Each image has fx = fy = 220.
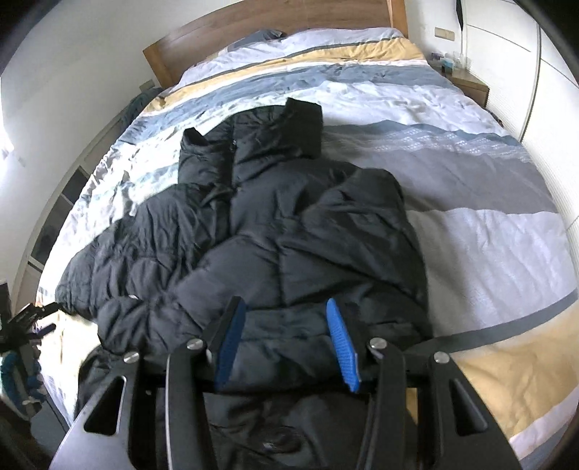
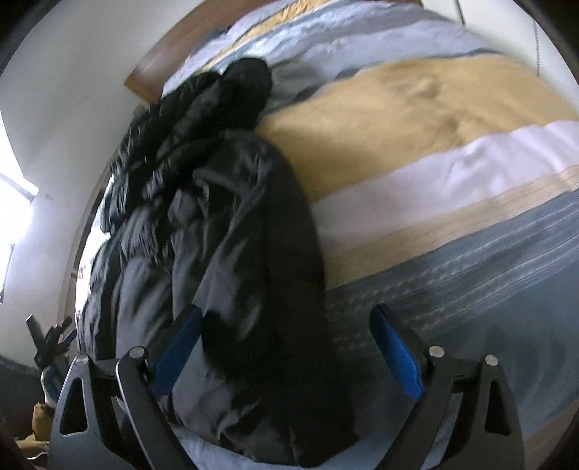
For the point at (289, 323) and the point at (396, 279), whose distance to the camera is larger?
That would be the point at (396, 279).

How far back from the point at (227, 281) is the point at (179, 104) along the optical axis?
Roughly 7 inches farther from the camera.

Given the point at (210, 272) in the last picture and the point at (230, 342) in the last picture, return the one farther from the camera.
The point at (210, 272) in the last picture sits farther back.

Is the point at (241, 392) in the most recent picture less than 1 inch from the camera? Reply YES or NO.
NO

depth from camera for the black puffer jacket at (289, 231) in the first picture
Close to 9 inches.

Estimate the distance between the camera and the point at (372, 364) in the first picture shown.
Estimated at 3 inches.

